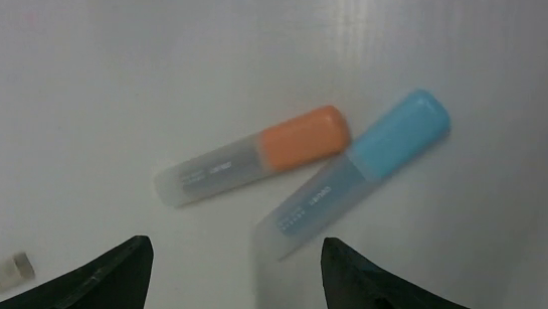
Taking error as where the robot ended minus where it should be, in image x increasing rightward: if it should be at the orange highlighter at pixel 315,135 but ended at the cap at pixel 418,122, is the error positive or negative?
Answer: Positive.
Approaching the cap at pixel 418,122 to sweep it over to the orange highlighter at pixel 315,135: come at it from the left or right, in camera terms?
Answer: Right.
